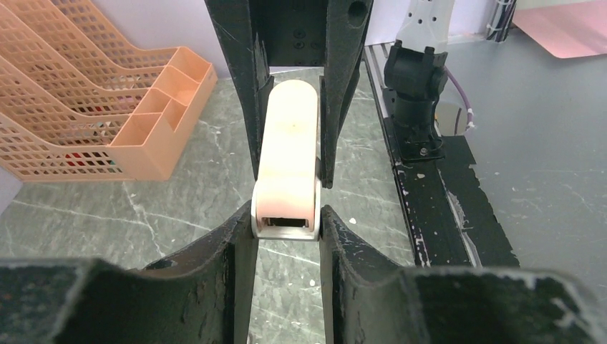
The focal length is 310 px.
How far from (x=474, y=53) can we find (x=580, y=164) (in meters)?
0.336

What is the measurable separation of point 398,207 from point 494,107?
0.937ft

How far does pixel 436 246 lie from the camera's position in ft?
1.332

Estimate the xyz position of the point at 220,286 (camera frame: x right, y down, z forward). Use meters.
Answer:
(-0.020, 0.027, 0.074)

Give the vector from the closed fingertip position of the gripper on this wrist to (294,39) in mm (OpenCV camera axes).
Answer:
(2, -91, 21)

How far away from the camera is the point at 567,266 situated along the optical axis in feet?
1.194

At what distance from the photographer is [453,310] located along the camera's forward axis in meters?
0.031

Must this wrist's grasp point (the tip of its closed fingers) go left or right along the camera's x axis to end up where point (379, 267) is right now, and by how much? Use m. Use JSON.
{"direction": "right", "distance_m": 0.025}

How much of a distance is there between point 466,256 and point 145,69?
752 millimetres

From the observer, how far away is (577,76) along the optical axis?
577 mm

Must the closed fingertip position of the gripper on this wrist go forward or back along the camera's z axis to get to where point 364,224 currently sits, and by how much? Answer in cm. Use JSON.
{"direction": "forward", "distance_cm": 29.3}

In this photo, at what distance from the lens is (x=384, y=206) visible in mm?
457

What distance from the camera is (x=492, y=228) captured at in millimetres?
406

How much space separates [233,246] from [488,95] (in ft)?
2.079

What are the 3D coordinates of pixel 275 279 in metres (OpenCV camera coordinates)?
(-0.036, 0.139, 0.409)

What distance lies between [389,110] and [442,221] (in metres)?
0.250

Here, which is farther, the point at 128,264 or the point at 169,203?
the point at 169,203

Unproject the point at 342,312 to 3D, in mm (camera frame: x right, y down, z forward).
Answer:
(9, 30, 67)

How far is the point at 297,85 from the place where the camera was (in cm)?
13.6

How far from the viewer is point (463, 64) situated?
2.143 ft

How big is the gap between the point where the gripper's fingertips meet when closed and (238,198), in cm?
37.3

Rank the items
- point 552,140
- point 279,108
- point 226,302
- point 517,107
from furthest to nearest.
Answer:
point 517,107 > point 552,140 > point 279,108 > point 226,302

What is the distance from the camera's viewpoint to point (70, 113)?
56.2cm

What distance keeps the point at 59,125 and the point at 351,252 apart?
712 mm

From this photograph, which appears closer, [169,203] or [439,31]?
[439,31]

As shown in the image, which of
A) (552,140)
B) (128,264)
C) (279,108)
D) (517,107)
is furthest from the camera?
(517,107)

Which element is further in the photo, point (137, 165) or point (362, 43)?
point (137, 165)
